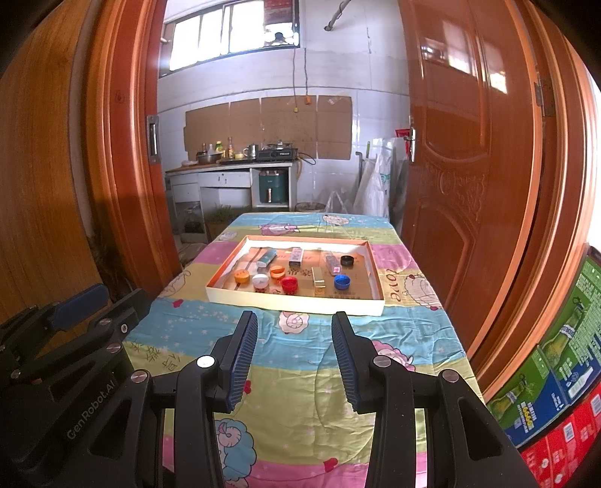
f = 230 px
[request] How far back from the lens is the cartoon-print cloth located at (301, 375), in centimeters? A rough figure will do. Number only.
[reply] 26
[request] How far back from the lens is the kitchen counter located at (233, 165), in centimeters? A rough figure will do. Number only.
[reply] 173
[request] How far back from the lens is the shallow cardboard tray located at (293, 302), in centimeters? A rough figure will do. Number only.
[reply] 36
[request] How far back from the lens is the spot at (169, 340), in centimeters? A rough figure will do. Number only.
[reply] 30
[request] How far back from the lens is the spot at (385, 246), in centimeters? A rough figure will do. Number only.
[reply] 58
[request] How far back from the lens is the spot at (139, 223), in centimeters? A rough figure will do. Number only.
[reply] 35
